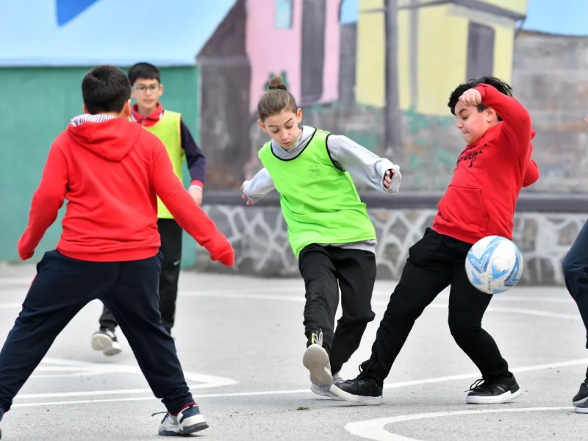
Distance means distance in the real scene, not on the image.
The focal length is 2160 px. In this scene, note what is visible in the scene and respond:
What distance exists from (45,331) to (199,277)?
1817 centimetres

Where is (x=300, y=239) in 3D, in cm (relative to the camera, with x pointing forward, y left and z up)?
(1195, -3, -10)

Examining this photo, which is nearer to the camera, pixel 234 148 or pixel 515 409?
pixel 515 409

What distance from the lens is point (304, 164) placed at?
39.3 ft

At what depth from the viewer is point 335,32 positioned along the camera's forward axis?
26.3 meters

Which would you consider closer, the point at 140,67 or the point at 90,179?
the point at 90,179

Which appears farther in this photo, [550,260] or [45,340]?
[550,260]

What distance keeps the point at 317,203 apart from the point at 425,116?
14.3 metres

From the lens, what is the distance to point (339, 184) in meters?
12.0

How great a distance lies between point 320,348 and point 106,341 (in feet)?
17.5

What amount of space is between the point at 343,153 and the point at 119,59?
1685 centimetres

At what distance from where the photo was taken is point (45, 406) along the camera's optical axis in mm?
11635

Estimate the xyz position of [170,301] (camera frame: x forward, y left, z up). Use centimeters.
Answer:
(1574, 90, -59)

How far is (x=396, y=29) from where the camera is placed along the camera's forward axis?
26.0 meters

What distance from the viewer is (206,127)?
27.8 m

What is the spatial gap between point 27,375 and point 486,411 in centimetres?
246

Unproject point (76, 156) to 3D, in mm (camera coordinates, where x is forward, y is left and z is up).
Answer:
(9415, 950, 277)

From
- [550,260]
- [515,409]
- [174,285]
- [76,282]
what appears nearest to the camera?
[76,282]

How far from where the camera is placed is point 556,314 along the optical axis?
20.3 m

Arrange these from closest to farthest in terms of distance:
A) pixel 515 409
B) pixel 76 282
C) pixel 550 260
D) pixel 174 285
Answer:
pixel 76 282, pixel 515 409, pixel 174 285, pixel 550 260

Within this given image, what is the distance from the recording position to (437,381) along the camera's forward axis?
533 inches

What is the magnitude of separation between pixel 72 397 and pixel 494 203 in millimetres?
2931

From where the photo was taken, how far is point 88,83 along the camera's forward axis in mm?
9767
